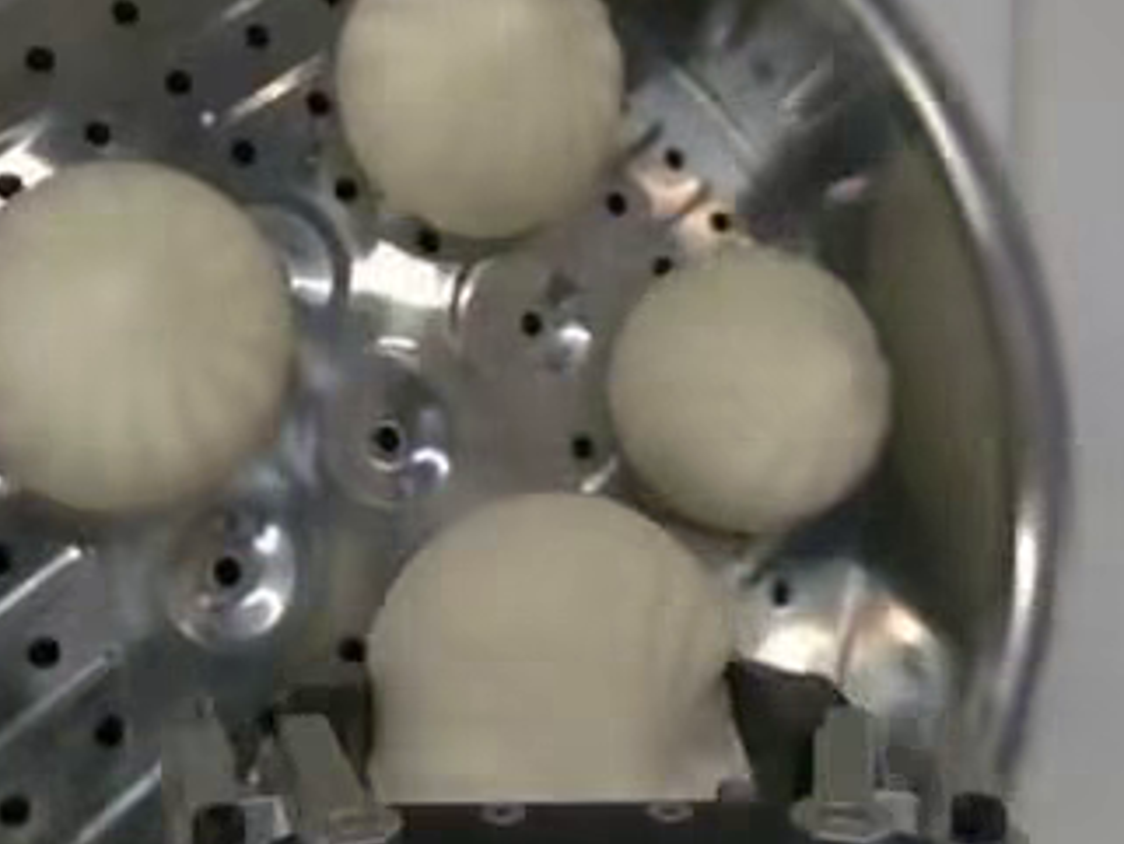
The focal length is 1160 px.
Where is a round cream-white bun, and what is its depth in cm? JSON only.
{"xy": [120, 323], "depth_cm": 23.1}
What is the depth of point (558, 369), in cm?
30.9
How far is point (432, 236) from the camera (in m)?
0.304
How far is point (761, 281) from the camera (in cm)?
29.6
